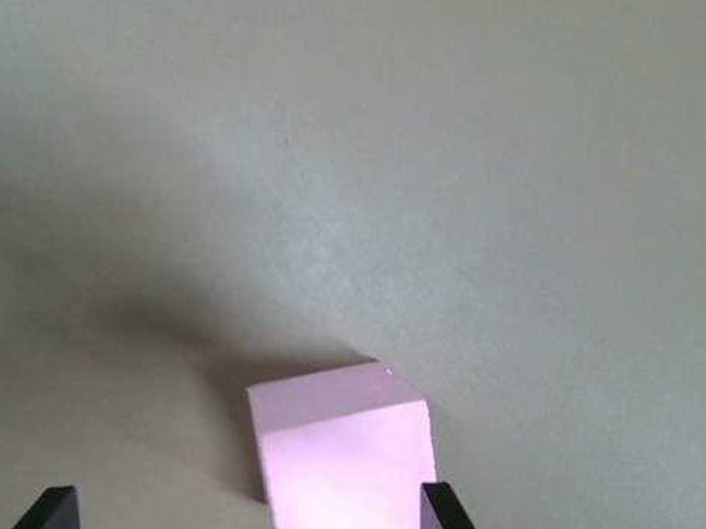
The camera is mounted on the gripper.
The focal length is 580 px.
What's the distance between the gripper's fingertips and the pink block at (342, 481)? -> About 5.1 cm
